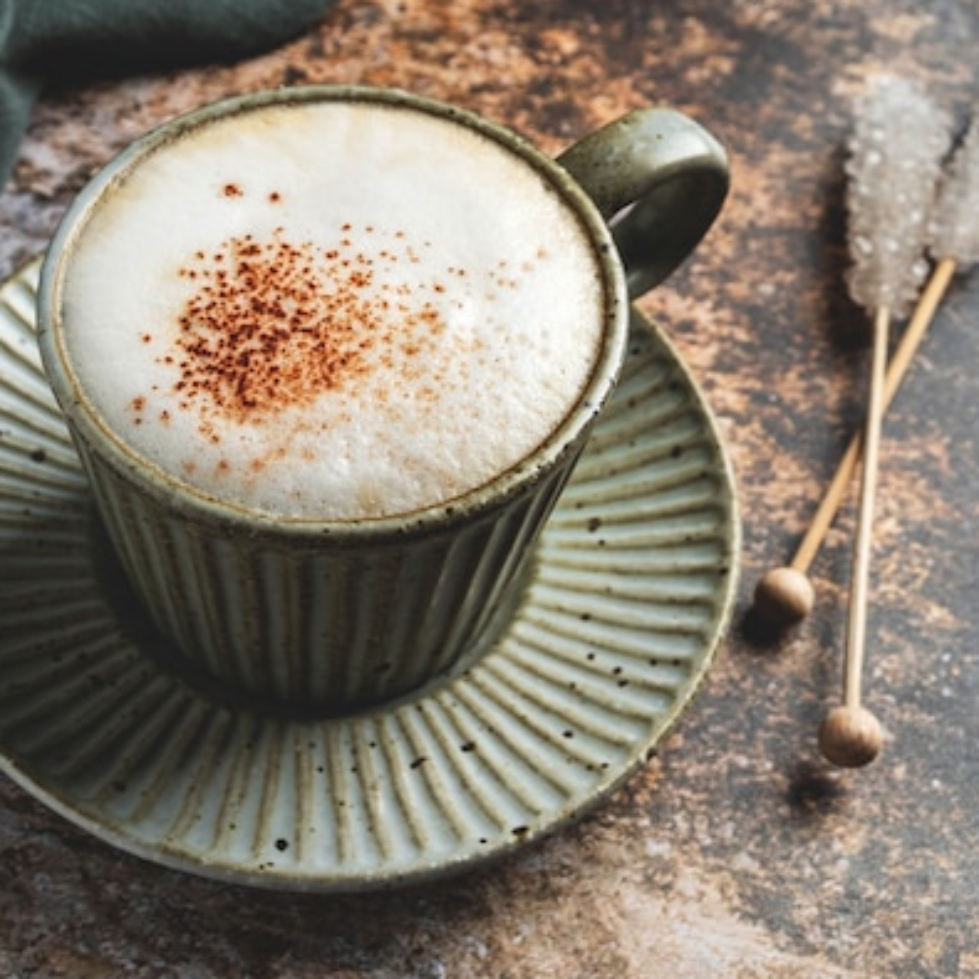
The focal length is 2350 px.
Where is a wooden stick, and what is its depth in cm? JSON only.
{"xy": [853, 719], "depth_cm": 40.9}
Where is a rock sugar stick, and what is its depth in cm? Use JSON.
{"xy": [883, 291], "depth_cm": 45.9}
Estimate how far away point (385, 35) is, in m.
0.514
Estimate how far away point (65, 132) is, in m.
0.495
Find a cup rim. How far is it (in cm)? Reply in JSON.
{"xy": [330, 526], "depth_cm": 35.1}
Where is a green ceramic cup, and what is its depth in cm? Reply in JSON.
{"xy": [385, 563], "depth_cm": 36.3}
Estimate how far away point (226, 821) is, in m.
0.386
